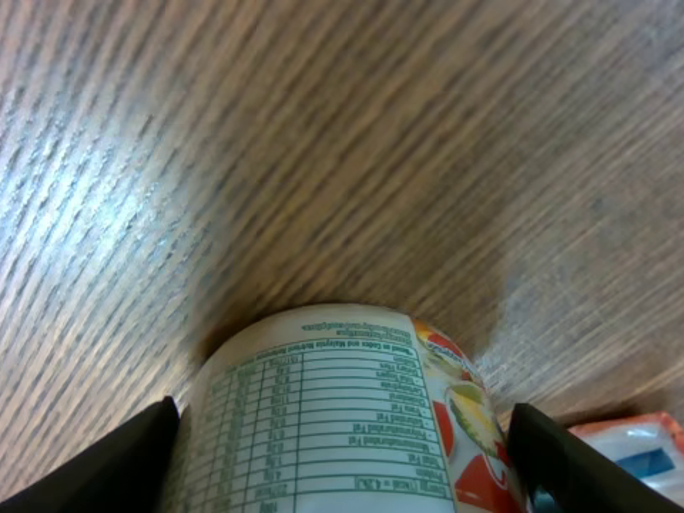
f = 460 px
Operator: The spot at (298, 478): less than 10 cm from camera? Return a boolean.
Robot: True
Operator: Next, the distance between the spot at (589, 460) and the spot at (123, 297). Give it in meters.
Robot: Around 0.088 m.
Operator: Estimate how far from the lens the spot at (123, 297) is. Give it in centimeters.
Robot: The spot at (123, 297) sits about 9.3 cm away.
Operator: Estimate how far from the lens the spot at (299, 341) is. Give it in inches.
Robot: It's 3.2 in away.
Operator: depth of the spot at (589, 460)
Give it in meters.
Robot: 0.068 m or so.
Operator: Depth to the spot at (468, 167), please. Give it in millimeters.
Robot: Approximately 81 mm.
